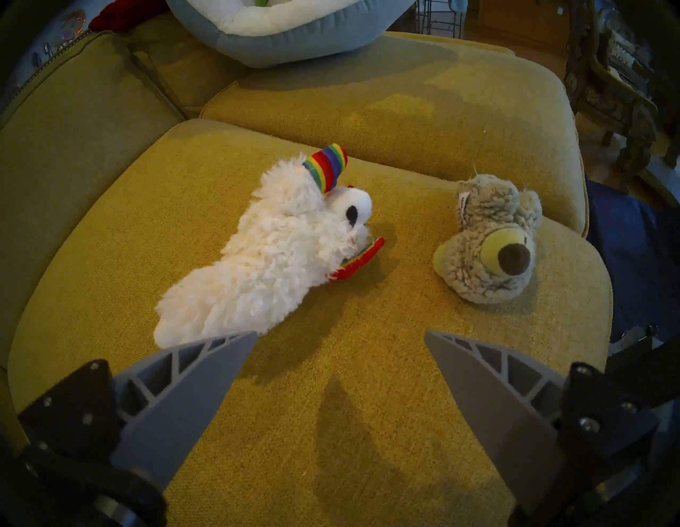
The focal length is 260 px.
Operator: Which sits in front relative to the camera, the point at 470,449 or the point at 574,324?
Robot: the point at 470,449
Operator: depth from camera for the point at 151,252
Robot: 9.6 in
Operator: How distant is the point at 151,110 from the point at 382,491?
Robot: 25.2 in
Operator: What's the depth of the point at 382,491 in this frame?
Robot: 4.9 in
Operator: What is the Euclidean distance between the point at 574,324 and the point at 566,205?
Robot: 7.9 in
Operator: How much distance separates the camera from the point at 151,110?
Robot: 16.5 in
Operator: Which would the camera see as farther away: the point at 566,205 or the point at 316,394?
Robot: the point at 566,205
